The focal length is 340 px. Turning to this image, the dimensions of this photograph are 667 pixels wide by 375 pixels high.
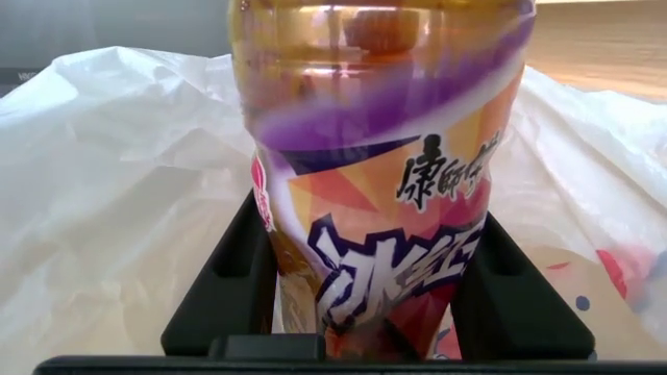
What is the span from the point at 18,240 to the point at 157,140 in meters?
0.04

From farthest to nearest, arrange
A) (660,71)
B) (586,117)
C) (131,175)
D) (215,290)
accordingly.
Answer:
(660,71) → (586,117) → (131,175) → (215,290)

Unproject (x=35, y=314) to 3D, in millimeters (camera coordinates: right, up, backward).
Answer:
(-98, -42, -112)

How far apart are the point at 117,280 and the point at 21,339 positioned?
3.1 centimetres

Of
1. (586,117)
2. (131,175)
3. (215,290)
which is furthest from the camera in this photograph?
(586,117)

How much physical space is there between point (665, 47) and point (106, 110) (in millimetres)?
373

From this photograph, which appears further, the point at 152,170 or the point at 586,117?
the point at 586,117

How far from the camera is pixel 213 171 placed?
11.8cm

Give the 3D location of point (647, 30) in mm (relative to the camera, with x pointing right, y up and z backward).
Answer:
(245, 122, -262)

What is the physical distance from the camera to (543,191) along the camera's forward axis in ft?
0.51

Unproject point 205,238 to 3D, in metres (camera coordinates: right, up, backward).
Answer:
(-0.055, -0.022, -0.148)

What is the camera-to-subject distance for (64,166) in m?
0.09

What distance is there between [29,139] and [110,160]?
20mm

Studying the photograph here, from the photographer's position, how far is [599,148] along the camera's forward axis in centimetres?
14.1

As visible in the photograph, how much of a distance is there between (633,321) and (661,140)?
3.12 inches

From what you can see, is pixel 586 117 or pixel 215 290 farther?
pixel 586 117

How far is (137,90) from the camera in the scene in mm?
85

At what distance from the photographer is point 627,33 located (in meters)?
0.27

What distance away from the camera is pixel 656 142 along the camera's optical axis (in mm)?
134

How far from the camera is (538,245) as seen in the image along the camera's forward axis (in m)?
0.17

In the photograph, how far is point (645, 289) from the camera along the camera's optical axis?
145 millimetres

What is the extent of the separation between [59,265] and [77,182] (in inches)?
1.36
